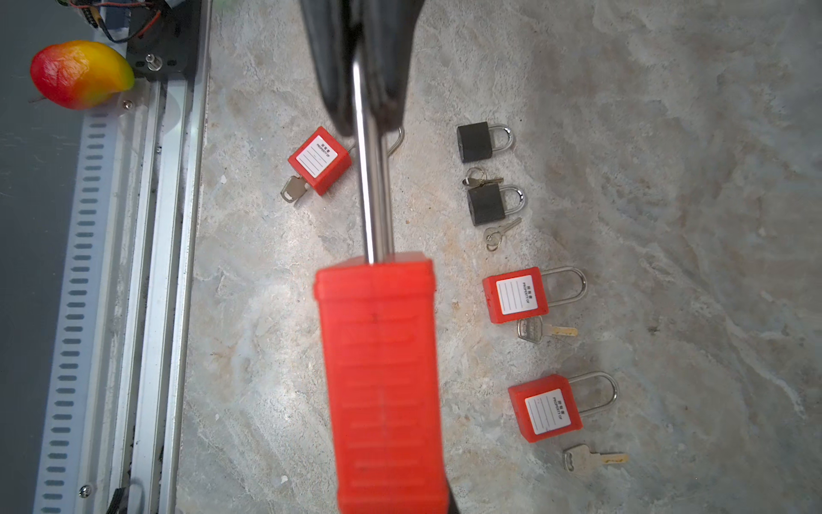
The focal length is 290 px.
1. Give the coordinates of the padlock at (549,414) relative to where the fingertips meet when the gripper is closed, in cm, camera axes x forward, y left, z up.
14.1, -12.6, -5.6
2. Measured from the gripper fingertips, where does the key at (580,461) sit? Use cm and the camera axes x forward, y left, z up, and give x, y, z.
15.4, -16.0, -9.9
